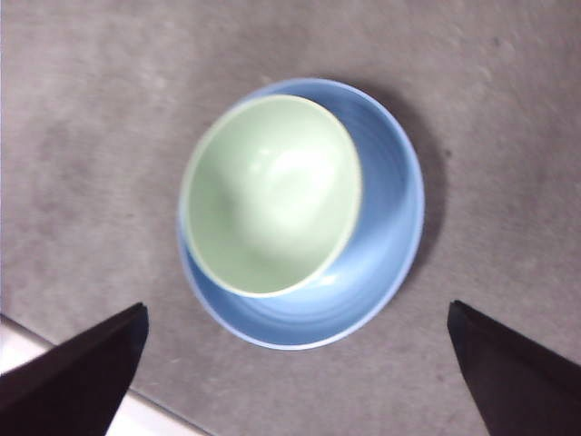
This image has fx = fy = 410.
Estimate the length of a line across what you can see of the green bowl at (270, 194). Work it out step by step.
True span ≈ 13.4 cm
Edge pixels: (270, 96), (270, 295)
Span in the image = 295 - 96 = 199 px
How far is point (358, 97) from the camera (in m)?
0.29
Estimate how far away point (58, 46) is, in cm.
49.1
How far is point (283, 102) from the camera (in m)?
0.28
